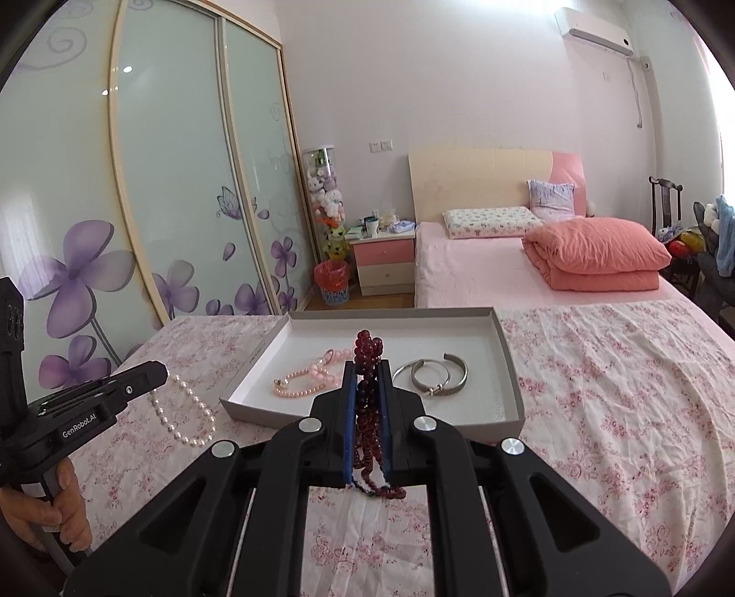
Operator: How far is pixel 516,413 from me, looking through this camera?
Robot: Approximately 23 centimeters.
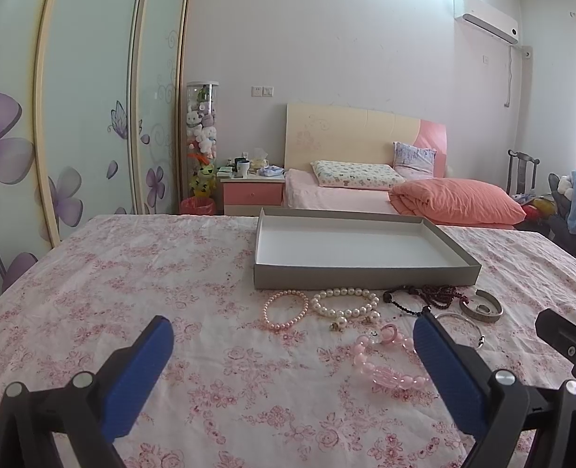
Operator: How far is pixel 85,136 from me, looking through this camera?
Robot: Approximately 92 centimeters.
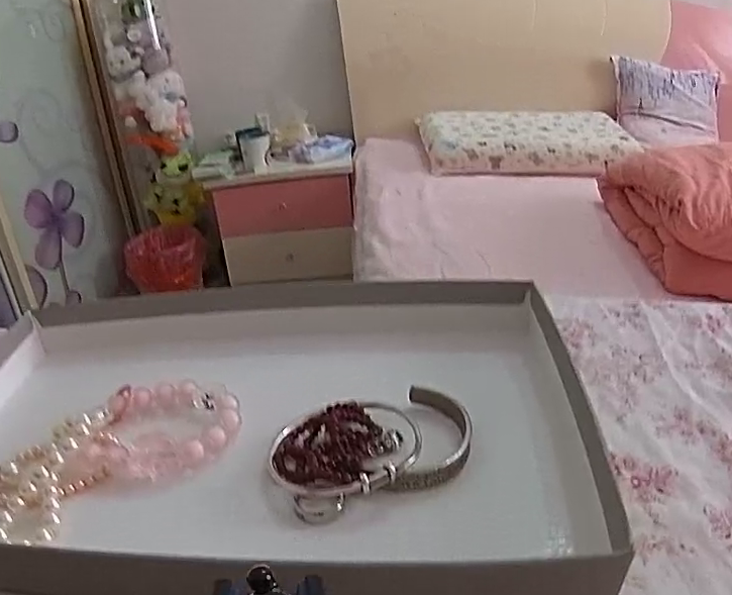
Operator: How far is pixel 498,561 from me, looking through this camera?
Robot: Approximately 17 centimeters.
